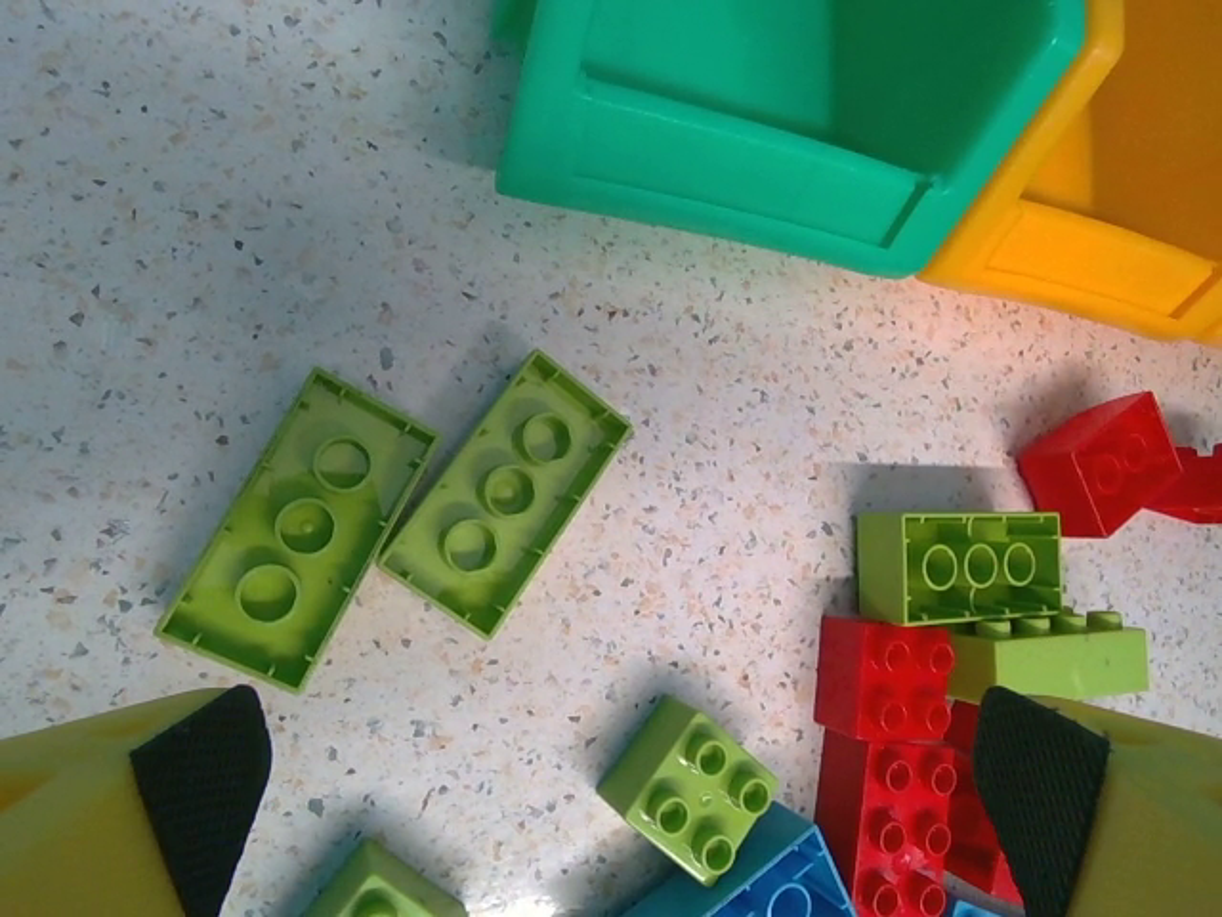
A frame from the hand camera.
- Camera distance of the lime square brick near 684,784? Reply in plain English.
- Along the camera's viewing axis, the lime square brick near 684,784 is 18.2 cm out.
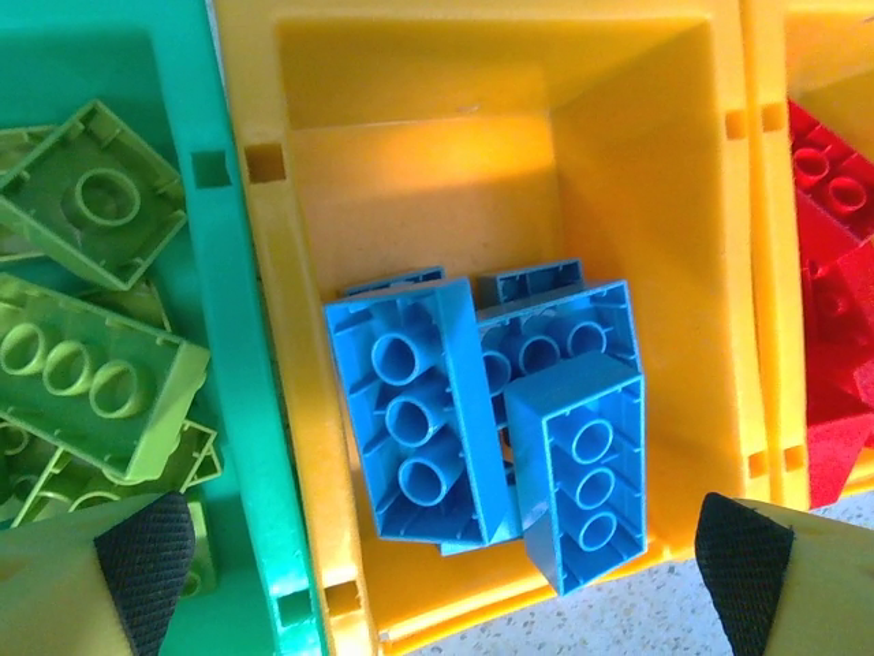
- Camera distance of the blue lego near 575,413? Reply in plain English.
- Along the camera's viewing axis, the blue lego near 575,413 is 13.9 cm out.
